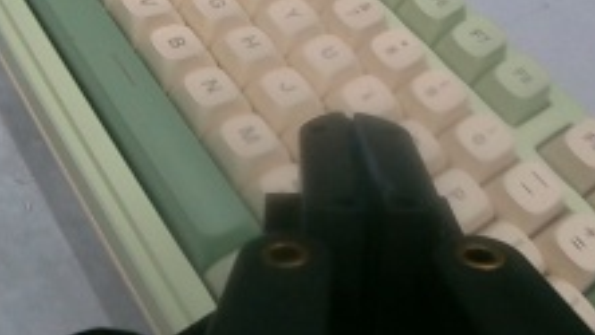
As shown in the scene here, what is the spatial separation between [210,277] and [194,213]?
0.050 ft

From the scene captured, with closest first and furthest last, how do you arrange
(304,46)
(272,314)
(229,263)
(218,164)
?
(272,314), (229,263), (218,164), (304,46)

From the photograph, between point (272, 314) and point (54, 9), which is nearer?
point (272, 314)

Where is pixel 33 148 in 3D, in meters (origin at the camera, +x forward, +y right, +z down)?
(0.171, -0.078, -0.006)

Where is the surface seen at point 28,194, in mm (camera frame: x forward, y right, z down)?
(162, -75, 7)

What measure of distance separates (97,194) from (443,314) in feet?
0.335

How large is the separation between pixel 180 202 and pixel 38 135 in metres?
0.063

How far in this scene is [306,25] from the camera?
0.179 metres

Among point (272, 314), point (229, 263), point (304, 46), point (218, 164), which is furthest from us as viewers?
point (304, 46)

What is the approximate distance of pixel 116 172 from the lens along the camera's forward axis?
0.486 ft

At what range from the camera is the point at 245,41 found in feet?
0.563

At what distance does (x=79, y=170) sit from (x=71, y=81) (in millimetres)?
27

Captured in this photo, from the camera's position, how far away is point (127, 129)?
14.9 cm

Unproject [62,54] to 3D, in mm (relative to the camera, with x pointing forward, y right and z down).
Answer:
(167, -68, -33)

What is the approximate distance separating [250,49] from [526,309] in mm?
124

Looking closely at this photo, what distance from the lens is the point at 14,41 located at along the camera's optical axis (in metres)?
0.169

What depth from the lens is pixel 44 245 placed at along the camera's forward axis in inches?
6.10

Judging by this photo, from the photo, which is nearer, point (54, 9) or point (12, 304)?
point (12, 304)

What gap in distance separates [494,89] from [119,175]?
0.368 feet

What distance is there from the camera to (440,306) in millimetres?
71

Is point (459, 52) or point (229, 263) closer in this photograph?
point (229, 263)

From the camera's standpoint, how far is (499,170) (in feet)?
0.528

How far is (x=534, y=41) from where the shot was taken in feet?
0.833
